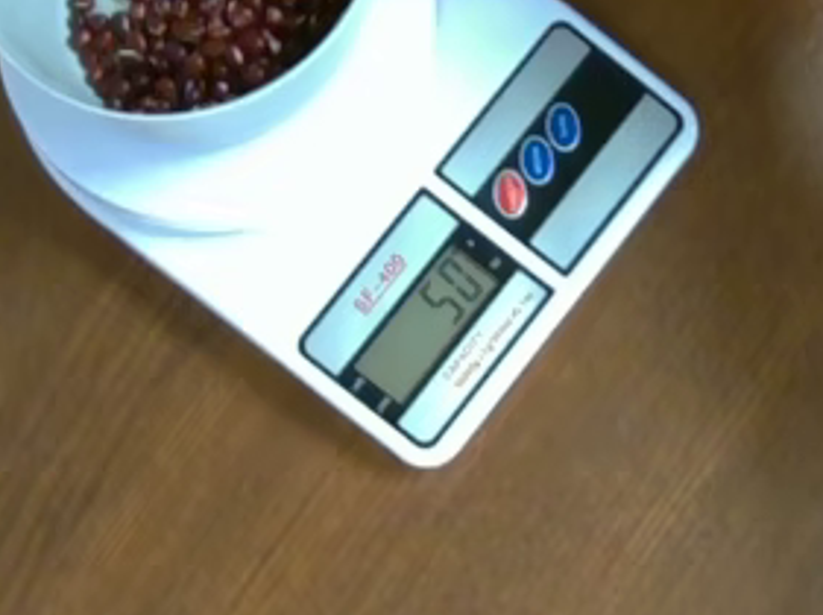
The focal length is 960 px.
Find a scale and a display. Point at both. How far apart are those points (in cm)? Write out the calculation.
Scale: pixel (440, 197), depth ≈ 31.3 cm
Display: pixel (452, 291), depth ≈ 31.3 cm
Offset in the image plane ≈ 3.1 cm
Depth offset = 31.3 - 31.3 = 0.0 cm
Total distance = √(offset in the image plane² + depth offset²) = √(3.1² + 0.0²) = 3.1 cm
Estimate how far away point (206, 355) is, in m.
0.334
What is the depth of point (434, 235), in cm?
31.3
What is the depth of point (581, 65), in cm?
31.8
